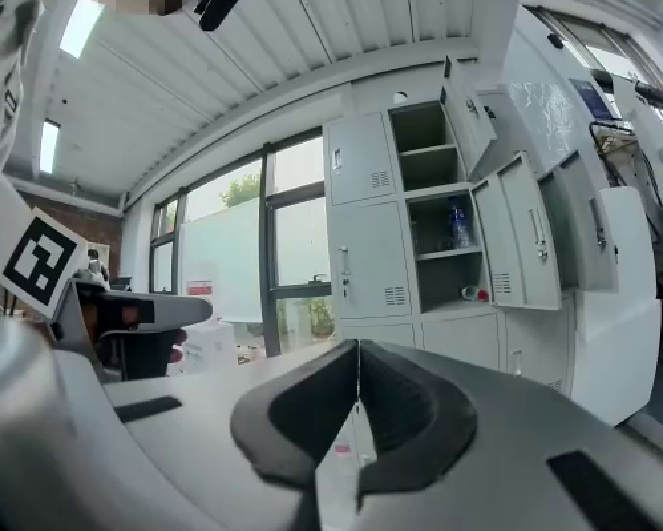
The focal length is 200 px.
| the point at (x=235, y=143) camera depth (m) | 1.91 |
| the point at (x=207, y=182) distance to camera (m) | 2.50 |
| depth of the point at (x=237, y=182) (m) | 2.23 |
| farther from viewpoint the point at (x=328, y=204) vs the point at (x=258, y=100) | point at (x=258, y=100) |
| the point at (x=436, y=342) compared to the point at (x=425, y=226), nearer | point at (x=436, y=342) |
